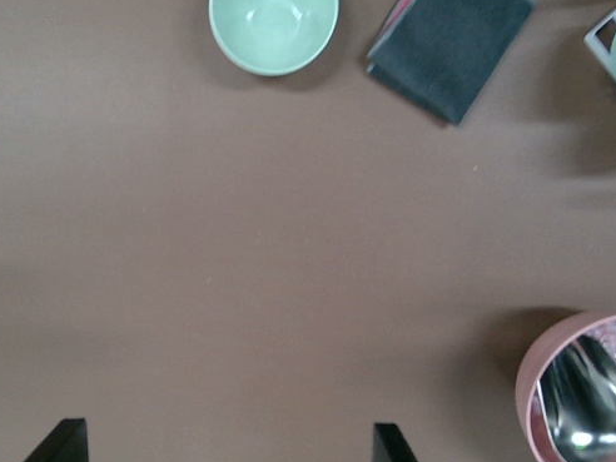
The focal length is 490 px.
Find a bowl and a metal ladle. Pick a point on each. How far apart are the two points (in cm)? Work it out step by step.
Bowl: pixel (272, 11), depth ≈ 48.1 cm
Metal ladle: pixel (604, 430), depth ≈ 48.3 cm
Difference in the image plane ≈ 53.6 cm
Depth difference = 48.3 - 48.1 = 0.2 cm
Total distance = √(difference in the image plane² + depth difference²) = √(53.6² + 0.2²) = 53.6 cm
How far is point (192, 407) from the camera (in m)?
0.57
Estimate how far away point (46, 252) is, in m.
0.55
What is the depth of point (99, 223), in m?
0.54
